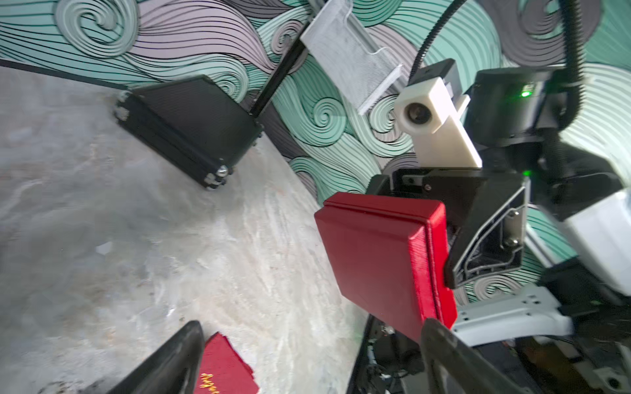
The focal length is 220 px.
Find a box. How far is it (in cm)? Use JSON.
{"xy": [375, 266], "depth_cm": 14.8}
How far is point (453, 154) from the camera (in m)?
0.185
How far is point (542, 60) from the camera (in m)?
0.508
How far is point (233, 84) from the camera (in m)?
0.702
